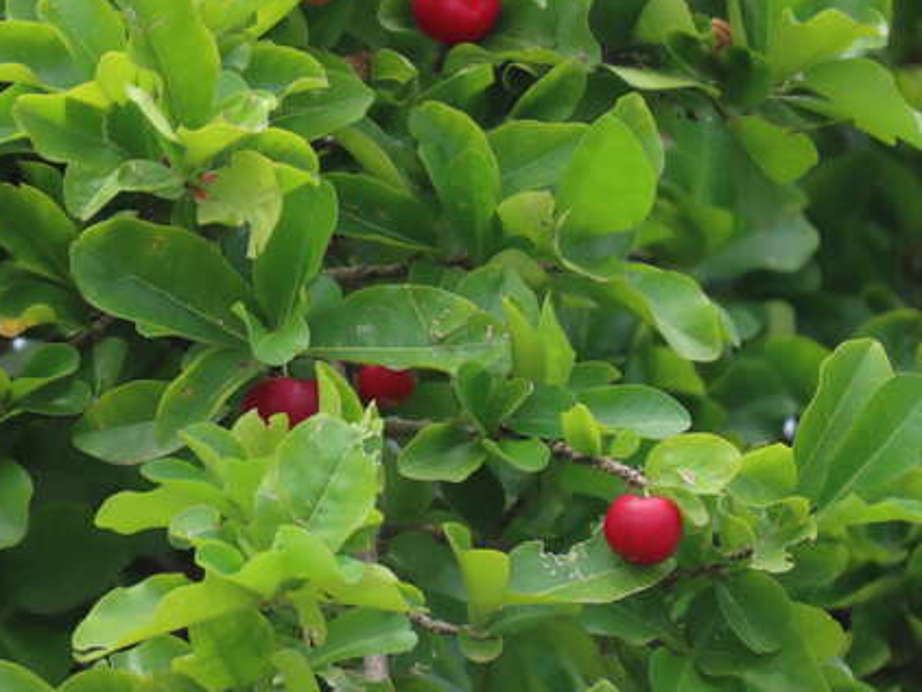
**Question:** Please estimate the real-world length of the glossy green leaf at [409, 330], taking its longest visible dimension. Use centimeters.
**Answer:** approx. 4.4 cm

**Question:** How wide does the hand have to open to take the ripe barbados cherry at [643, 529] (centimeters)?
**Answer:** approx. 1.7 cm

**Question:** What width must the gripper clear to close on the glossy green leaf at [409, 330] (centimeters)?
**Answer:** approx. 1.8 cm

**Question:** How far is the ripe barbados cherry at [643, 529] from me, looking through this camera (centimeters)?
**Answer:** approx. 65.1 cm

